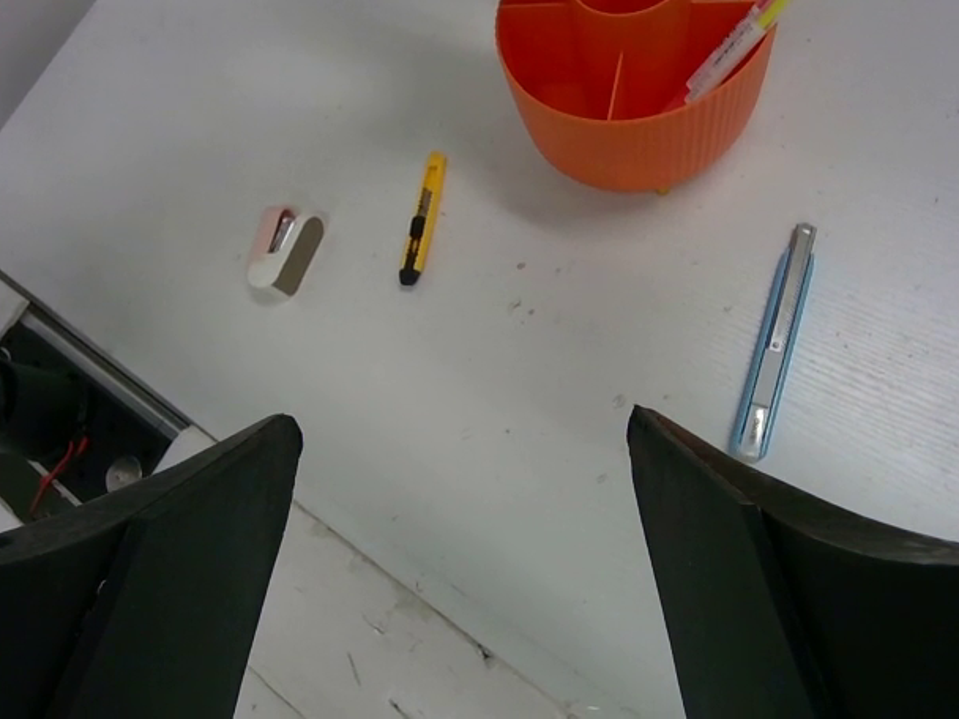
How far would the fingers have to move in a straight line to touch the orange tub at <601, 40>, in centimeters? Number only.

25.1

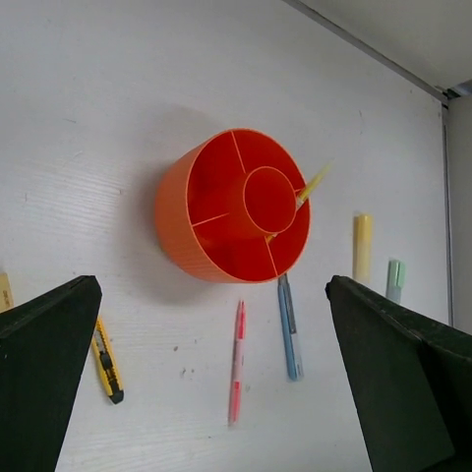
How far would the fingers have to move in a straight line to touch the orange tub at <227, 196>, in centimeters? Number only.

20.7

